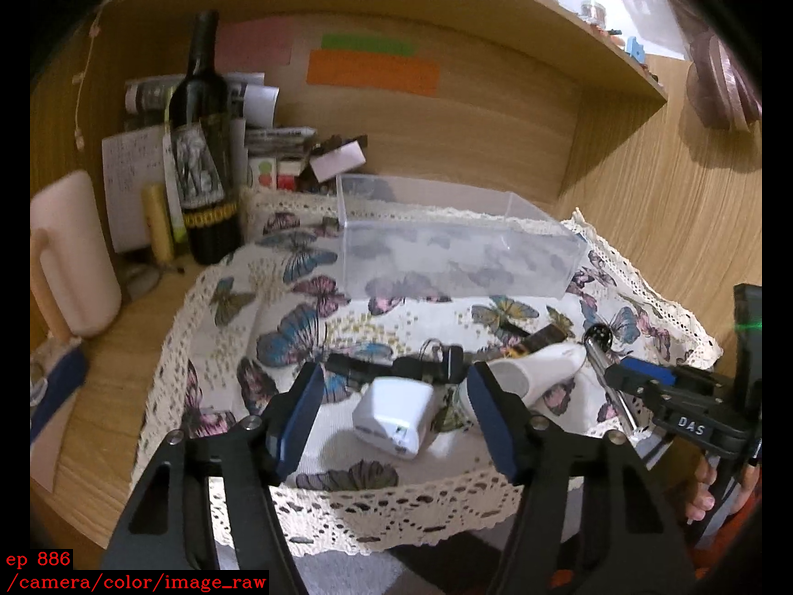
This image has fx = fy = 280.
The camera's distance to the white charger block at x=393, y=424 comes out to 12 cm.
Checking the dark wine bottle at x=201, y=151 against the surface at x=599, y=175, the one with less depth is the dark wine bottle at x=201, y=151.
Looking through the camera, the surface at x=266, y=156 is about 28 cm away.
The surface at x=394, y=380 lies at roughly 14 cm from the camera.
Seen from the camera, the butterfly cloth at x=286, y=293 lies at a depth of 23 cm.
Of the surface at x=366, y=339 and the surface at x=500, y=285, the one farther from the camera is the surface at x=500, y=285.
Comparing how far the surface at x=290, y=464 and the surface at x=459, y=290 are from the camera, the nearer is the surface at x=290, y=464.
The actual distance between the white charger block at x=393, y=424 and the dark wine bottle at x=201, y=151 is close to 28 cm.
